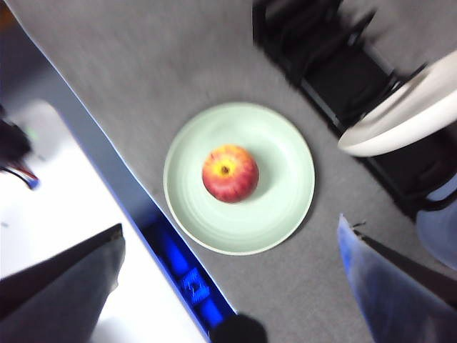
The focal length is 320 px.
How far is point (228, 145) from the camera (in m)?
0.398
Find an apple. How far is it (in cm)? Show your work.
Location: (230, 171)
Opposite edges: (210, 153), (250, 194)
Apparent span = √((250 − 210)² + (194 − 153)²) = 57 px
Real span ≈ 7.1 cm
Distance from the camera = focal length × real span ÷ apparent span = 320 × 7.1 ÷ 57 = 39.9 cm
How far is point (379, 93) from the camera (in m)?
0.443
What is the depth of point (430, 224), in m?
0.387
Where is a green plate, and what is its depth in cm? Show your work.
Location: (248, 226)
Opposite edges: (163, 179), (314, 179)
Apparent span = 314 − 163 = 151 px
Real span ≈ 19.9 cm
Distance from the camera = focal length × real span ÷ apparent span = 320 × 19.9 ÷ 151 = 42.2 cm
